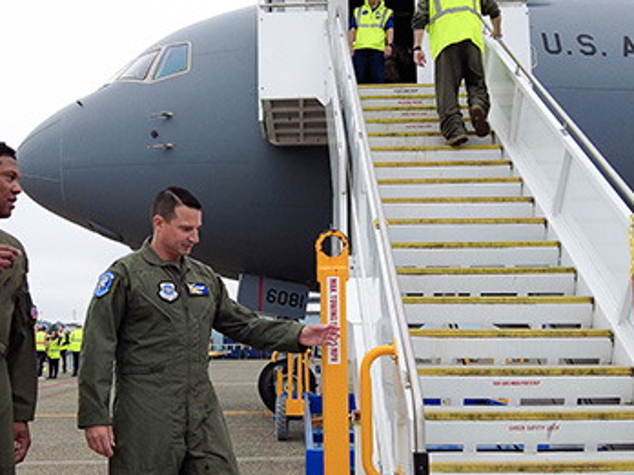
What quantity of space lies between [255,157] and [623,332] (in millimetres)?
4313

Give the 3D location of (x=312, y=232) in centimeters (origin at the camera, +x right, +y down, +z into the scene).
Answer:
(-5, -6, 777)

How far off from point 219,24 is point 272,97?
6.45ft

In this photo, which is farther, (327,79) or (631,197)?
(327,79)

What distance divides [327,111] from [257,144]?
1148mm

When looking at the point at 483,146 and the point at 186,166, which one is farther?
the point at 186,166

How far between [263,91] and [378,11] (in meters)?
1.55

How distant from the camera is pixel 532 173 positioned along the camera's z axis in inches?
216

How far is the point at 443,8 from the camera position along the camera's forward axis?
20.2ft

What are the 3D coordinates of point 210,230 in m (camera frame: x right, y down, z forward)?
(-1.11, -0.08, 7.78)

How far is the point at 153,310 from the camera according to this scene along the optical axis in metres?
2.90

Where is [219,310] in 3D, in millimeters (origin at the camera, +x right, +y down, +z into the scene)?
(-423, 316, 3246)

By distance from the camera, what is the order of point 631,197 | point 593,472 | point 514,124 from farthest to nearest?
point 514,124 > point 631,197 > point 593,472

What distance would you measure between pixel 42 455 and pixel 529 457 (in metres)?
4.97

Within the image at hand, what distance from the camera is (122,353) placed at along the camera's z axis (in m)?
2.89

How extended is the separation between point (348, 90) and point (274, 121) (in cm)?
174

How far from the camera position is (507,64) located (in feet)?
19.7

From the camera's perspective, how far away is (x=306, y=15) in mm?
6963

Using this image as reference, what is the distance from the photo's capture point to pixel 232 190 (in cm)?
757

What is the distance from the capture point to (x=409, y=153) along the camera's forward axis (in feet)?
19.2

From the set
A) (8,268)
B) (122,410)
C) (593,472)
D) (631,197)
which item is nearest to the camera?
(8,268)

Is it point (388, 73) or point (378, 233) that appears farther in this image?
point (388, 73)

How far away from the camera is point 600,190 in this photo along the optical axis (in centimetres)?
444
